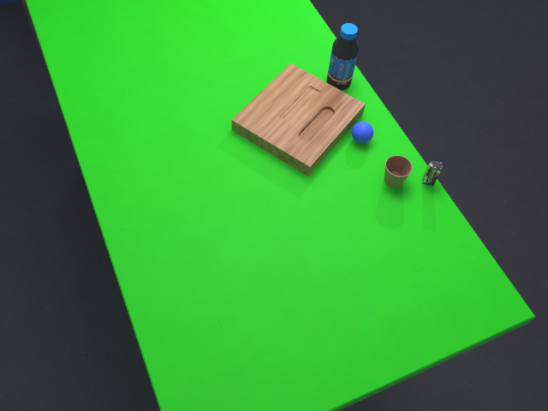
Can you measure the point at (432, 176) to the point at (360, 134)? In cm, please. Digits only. 14.8
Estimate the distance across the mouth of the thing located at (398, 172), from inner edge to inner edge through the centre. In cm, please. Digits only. 4.4
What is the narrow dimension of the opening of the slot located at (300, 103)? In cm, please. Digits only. 2.6
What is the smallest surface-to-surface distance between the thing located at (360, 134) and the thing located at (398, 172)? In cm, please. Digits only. 6.3
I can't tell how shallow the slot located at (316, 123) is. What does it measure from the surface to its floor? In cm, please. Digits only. 0.8
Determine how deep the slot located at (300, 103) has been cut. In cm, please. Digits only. 0.3
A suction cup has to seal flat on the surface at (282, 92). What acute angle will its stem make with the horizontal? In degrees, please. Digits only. 90
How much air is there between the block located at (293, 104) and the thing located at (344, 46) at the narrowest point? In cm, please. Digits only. 1.9
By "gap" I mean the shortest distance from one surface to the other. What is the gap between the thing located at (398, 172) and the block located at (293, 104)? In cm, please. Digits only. 10.2
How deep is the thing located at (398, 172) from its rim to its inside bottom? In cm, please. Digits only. 3.7
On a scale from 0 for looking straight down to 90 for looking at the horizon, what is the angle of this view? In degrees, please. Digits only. 33
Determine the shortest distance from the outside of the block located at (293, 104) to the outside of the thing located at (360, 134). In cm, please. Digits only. 1.0
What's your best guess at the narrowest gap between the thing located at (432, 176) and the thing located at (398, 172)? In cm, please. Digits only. 2.8
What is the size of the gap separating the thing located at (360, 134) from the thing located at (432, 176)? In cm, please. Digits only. 11.4
